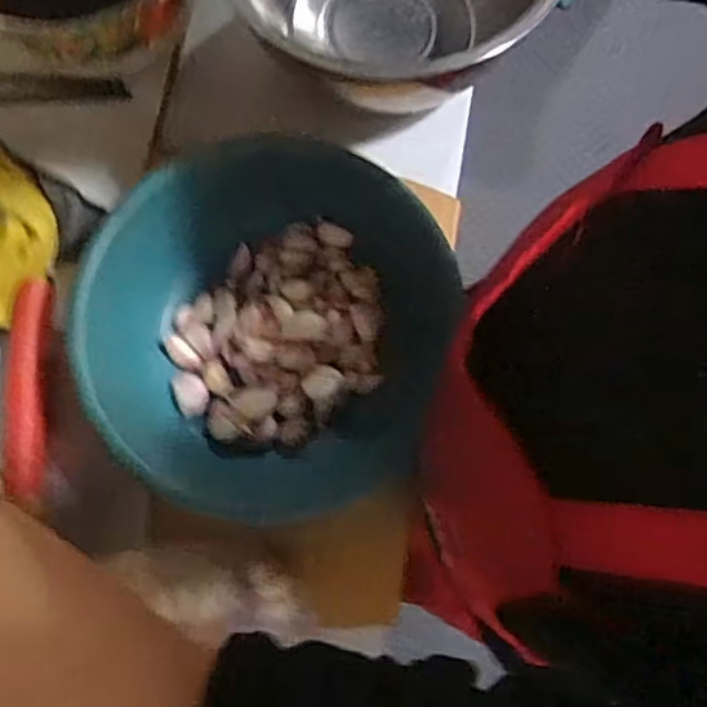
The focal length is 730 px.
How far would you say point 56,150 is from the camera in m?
0.69

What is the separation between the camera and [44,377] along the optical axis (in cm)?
59.2

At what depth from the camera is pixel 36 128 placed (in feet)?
2.21

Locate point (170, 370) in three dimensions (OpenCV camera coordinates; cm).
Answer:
(-14.7, 1.4, 58.9)

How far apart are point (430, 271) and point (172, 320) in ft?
0.71

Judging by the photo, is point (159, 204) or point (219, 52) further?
point (219, 52)

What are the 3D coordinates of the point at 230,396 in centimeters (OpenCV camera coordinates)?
(-9.8, 3.4, 58.2)

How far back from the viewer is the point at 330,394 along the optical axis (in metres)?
0.57

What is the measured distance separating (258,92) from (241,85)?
1.8cm

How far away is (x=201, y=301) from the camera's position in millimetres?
603

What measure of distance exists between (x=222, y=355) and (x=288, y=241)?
0.11 meters

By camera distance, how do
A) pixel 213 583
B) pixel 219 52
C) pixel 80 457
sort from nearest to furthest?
pixel 213 583 < pixel 80 457 < pixel 219 52

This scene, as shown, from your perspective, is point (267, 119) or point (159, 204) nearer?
point (159, 204)

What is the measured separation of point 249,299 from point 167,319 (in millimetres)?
68

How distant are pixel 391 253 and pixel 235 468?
0.22 metres

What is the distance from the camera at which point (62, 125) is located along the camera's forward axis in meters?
0.68

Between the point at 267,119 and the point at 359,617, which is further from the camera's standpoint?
the point at 267,119

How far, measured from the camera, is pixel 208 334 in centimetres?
60.1

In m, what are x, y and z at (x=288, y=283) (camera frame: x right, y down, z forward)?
(-0.052, -0.056, 0.586)

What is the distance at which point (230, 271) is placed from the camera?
606 millimetres

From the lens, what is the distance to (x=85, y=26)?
553mm

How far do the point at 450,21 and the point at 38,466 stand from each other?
53.7 centimetres

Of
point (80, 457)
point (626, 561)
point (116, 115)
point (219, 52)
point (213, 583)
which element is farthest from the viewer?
point (219, 52)
